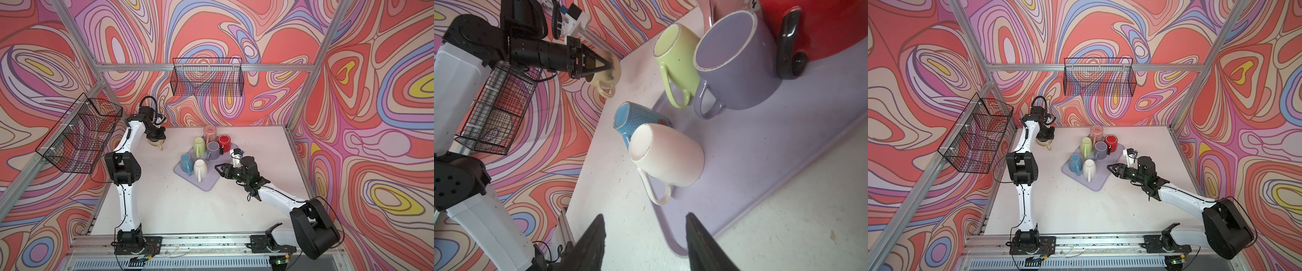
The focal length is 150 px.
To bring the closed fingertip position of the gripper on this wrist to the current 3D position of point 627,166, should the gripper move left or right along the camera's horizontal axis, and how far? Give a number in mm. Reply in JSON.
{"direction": "left", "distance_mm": 37}

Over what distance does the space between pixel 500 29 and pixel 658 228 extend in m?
0.453

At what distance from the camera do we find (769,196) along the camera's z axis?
0.551 ft

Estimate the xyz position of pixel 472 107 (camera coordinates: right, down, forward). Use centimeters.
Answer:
(-54.0, -8.4, 48.2)

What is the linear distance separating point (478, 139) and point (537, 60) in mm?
382

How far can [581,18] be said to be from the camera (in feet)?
1.168

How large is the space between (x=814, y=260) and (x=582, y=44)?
0.473 m

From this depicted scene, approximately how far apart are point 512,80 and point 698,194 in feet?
2.219

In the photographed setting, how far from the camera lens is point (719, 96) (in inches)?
8.36

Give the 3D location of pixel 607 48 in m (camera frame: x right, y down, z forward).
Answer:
(-0.169, -0.392, 0.740)

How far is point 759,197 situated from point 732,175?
0.035 meters

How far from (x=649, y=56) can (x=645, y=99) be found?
171mm

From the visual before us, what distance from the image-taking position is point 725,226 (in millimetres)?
188

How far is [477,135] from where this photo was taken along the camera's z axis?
491mm

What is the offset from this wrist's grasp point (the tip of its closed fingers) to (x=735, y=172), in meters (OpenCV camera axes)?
(0.125, -0.003, 0.106)

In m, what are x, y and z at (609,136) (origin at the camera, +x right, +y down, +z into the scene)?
(-0.120, 0.007, 0.553)

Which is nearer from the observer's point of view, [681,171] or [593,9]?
[681,171]

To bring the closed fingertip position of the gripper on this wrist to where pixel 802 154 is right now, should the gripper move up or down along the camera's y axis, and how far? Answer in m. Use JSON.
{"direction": "up", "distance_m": 0.031}

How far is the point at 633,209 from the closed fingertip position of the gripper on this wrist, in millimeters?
258

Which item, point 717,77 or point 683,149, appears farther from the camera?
point 683,149

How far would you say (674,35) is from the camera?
233 millimetres

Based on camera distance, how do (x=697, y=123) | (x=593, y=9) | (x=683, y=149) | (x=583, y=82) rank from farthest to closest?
(x=583, y=82) → (x=593, y=9) → (x=697, y=123) → (x=683, y=149)

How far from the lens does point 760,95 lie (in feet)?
0.637

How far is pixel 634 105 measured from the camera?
0.912 ft

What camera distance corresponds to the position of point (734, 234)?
181 millimetres

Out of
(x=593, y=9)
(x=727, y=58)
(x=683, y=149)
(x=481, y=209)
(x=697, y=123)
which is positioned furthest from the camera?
(x=593, y=9)

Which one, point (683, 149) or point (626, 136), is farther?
point (626, 136)
